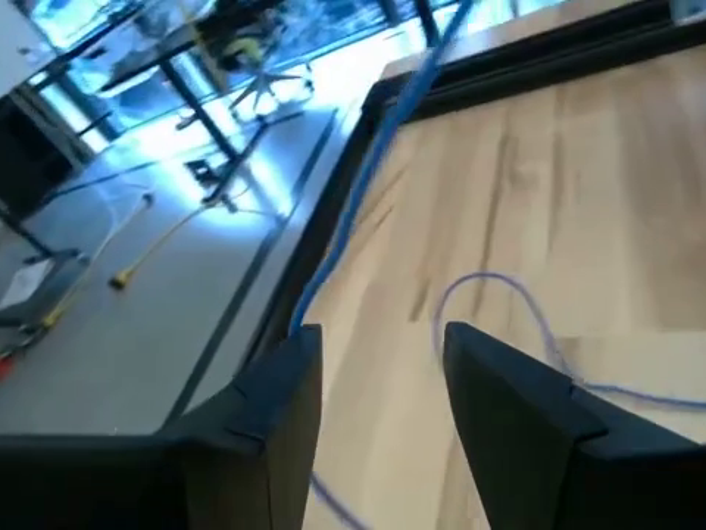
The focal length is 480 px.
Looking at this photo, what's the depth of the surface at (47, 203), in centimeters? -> Estimated at 413.0 cm.
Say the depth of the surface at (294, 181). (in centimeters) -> It's 246.7 cm away.
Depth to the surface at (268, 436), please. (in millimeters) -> About 61 mm from the camera.
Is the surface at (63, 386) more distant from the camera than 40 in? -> Yes.
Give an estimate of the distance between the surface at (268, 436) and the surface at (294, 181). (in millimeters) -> It's about 2466 mm.
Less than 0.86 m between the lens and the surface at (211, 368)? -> No.
